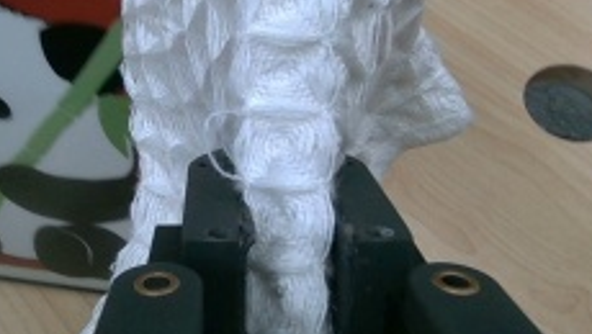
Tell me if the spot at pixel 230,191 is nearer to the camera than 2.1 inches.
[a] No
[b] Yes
[a] No

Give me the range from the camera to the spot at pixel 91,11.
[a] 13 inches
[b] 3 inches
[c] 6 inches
[c] 6 inches

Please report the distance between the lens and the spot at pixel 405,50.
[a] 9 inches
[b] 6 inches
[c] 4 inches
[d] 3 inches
[c] 4 inches

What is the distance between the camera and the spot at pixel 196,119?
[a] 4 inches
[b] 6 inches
[a] 4 inches

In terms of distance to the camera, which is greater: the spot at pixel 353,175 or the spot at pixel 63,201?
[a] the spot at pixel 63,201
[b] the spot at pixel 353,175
[a] the spot at pixel 63,201

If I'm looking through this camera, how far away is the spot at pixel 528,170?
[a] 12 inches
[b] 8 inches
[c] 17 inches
[a] 12 inches

